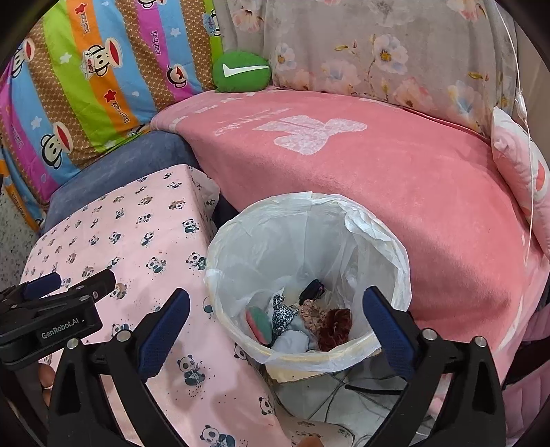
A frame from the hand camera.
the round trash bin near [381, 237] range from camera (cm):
26.2
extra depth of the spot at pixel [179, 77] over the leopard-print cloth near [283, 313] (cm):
46.6
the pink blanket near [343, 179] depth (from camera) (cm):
32.8
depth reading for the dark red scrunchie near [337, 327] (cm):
34.8
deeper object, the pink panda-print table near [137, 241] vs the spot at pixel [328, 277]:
spot at pixel [328, 277]
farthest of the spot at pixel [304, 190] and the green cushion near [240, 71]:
green cushion near [240, 71]
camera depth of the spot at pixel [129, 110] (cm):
76.3
